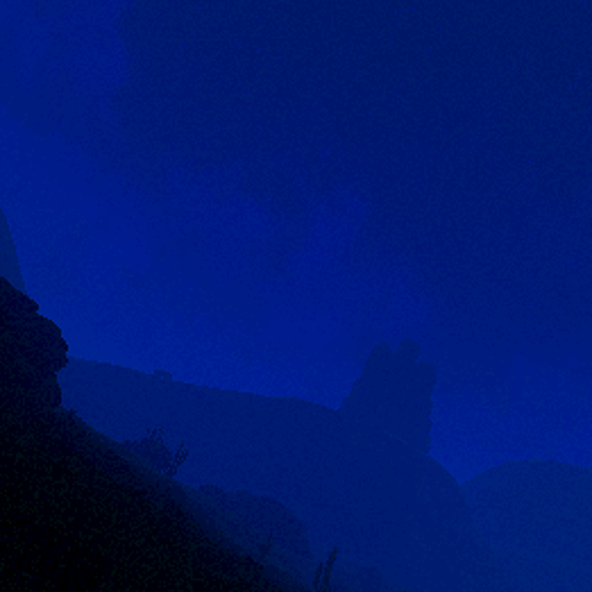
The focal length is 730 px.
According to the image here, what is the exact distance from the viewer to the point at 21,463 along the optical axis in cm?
2167

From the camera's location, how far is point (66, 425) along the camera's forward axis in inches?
1600

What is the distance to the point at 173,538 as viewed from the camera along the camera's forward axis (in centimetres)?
2503

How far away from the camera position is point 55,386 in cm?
4228

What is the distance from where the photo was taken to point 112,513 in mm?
22068

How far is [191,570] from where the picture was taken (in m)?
21.5

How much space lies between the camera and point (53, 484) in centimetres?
2137

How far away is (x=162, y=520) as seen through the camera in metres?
25.7
